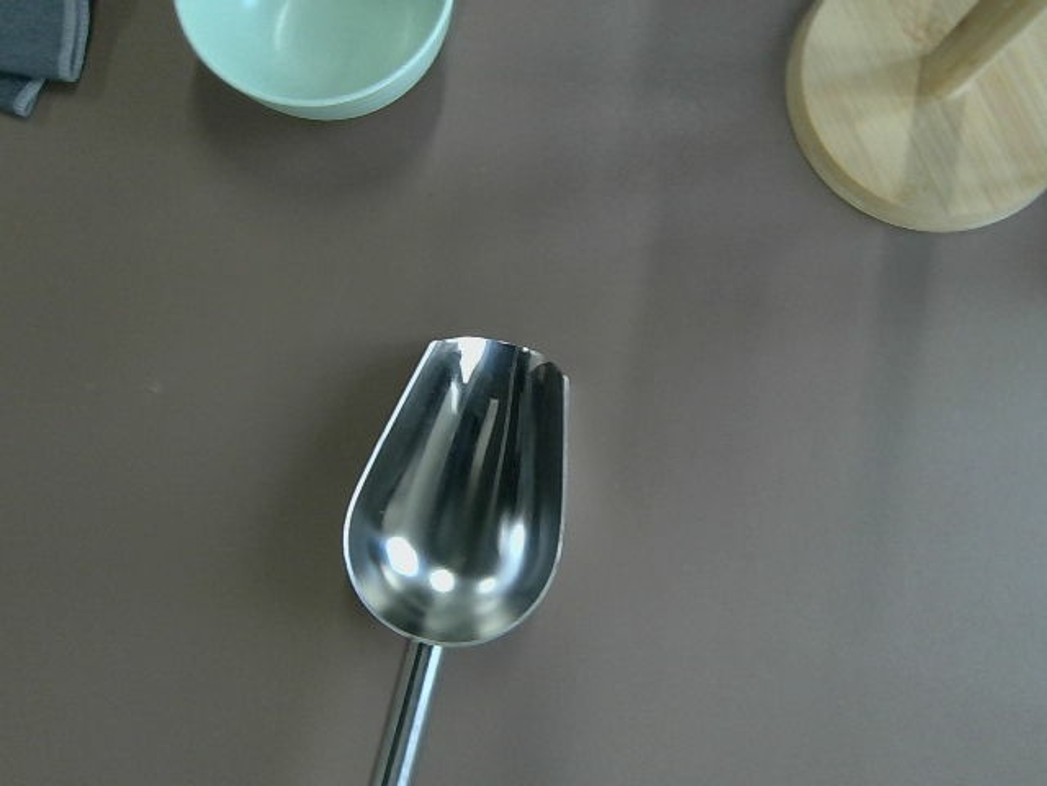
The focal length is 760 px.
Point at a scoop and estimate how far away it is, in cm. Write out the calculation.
Pixel: (485, 410)
Endpoints: (346, 556), (555, 569)
Apparent size = sqrt((555 - 346)^2 + (569 - 556)^2) = 209 px
True size ≈ 9.4 cm
Distance = focal length * true size / apparent size = 760 * 9.4 / 209 = 34.2 cm
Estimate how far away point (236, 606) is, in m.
0.381
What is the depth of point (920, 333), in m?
0.380
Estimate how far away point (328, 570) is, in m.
0.381
